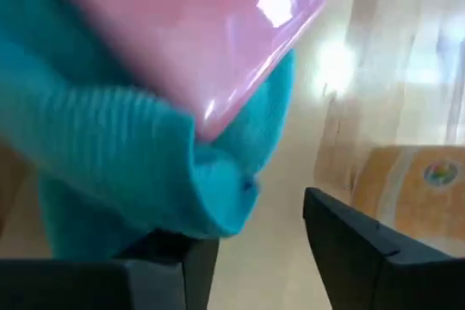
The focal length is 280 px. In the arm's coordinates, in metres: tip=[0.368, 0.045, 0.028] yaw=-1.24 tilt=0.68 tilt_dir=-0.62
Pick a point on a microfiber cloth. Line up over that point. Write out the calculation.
Microfiber cloth: pixel (134, 180)
Going straight down, the gripper lands at: (227, 194)
Gap right in the picture ≈ -0.055 m
Gap up in the picture ≈ 0.013 m
Picture right, in the arm's axes = (cos(yaw), sin(yaw)) = (cos(-1.24), sin(-1.24)) = (0.325, -0.946)
Picture up, in the arm's axes = (-sin(yaw), cos(yaw)) = (0.946, 0.325)
Move = gap right × picture right + gap up × picture up = -0.055 × (0.325, -0.946) + 0.013 × (0.946, 0.325) = (-0.006, 0.056) m
Target = tip + move = (0.368, 0.045) + (-0.006, 0.056) = (0.362, 0.101) m
Length of the move = √((-0.006)² + 0.056²) = 0.056 m
Lined up before the move (within 0.02 m)? 0.056 ≥ 0.02, so no
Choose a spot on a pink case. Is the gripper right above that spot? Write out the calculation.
Pink case: pixel (201, 48)
Going straight down, the gripper lands at: (227, 194)
Gap right in the picture ≈ -0.038 m
Gap up in the picture ≈ 0.046 m
Picture right, in the arm's axes = (cos(yaw), sin(yaw)) = (cos(-1.24), sin(-1.24)) = (0.325, -0.946)
Picture up, in the arm's axes = (-sin(yaw), cos(yaw)) = (0.946, 0.325)
Move = gap right × picture right + gap up × picture up = -0.038 × (0.325, -0.946) + 0.046 × (0.946, 0.325) = (0.031, 0.051) m
Target = tip + move = (0.368, 0.045) + (0.031, 0.051) = (0.399, 0.096) m
Length of the move = √(0.031² + 0.051²) = 0.060 m
Lined up (within 0.02 m)? 0.060 ≥ 0.02, so no
